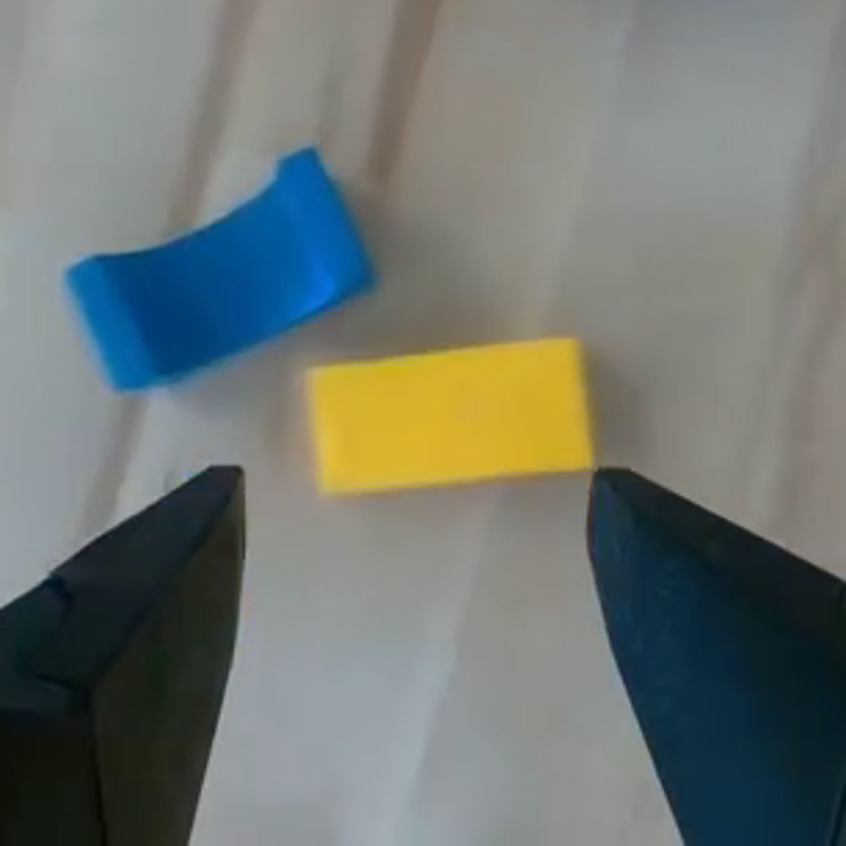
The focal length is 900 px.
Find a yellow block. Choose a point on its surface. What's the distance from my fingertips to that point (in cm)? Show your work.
Where the fingertips would meet: at (433, 514), depth ≈ 11.0 cm
Yellow block: at (469, 414), depth ≈ 19.8 cm
Ahead = object depth - fingertip depth = 19.8 - 11.0 = 8.8 cm
Right of the fingertips ≈ 1.6 cm
Down from the fingertips ≈ -0.7 cm
Straight-line distance = √(ahead² + right² + down²) = √(8.8² + 1.6² + (-0.7)²) = 9.0 cm
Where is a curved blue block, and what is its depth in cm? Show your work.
Location: (188, 298)
Opposite edges: (93, 340), (347, 213)
Apparent size = √((347 - 93)² + (340 - 213)²) = 284 px
Actual size ≈ 6.1 cm
Depth = focal length × actual size / apparent size = 900 × 6.1 / 284 = 19.3 cm
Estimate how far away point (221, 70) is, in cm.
22.2
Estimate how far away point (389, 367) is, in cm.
20.0
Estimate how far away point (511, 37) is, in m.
0.214
